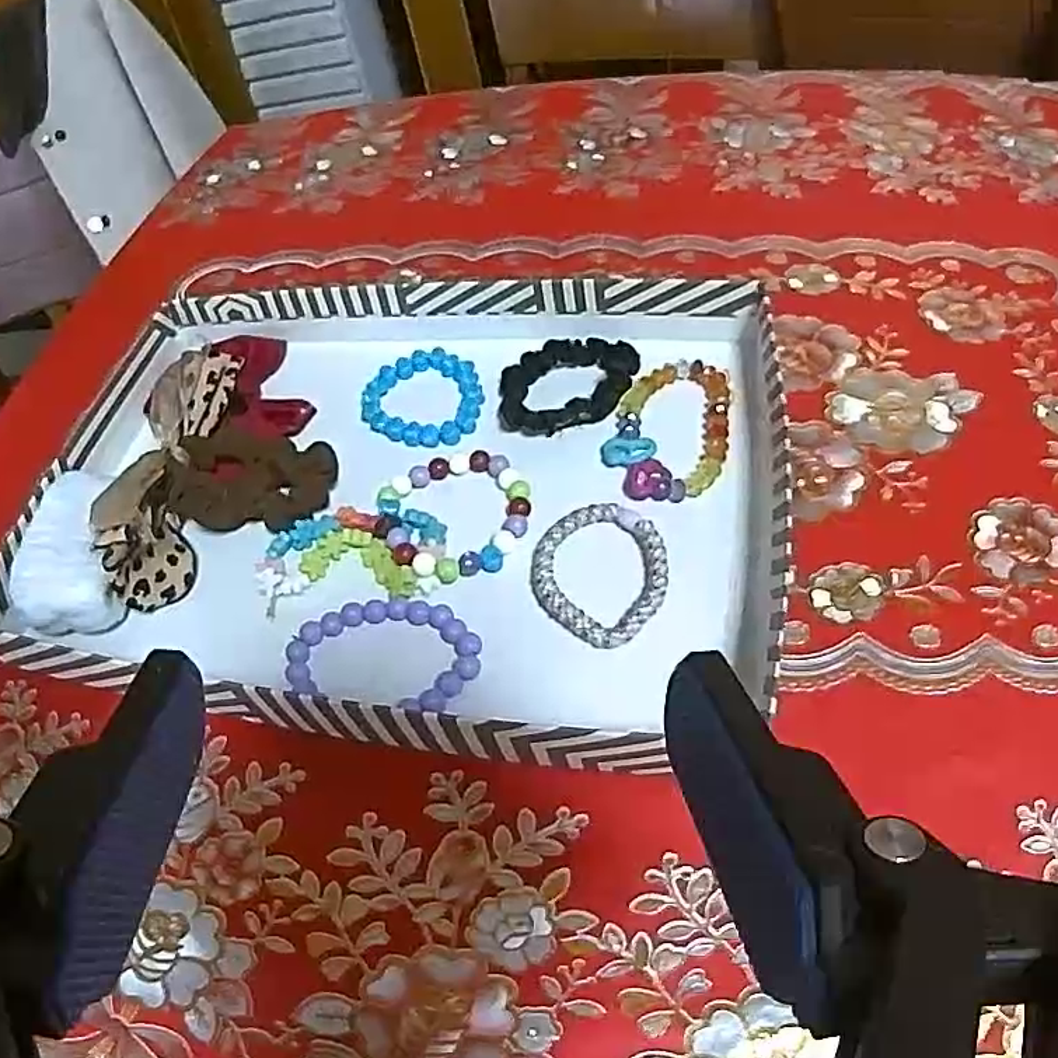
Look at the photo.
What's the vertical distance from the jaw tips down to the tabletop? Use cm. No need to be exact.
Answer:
about 16 cm
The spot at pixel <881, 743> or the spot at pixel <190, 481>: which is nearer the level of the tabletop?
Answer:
the spot at pixel <881, 743>
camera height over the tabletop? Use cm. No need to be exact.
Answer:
about 28 cm
